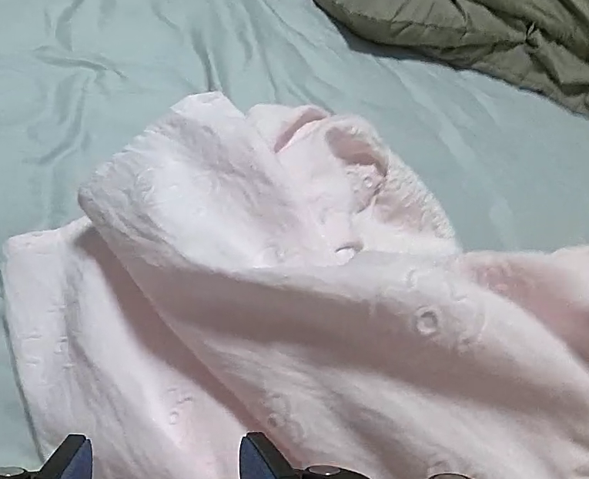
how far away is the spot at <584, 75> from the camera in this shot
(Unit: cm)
88.8 cm

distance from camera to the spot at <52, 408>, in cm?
24.5 cm

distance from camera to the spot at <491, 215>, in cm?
53.3 cm

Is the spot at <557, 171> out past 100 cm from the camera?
Nope

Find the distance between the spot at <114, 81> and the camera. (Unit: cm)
44.7 cm

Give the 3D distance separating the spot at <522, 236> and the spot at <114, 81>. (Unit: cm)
39.6 cm

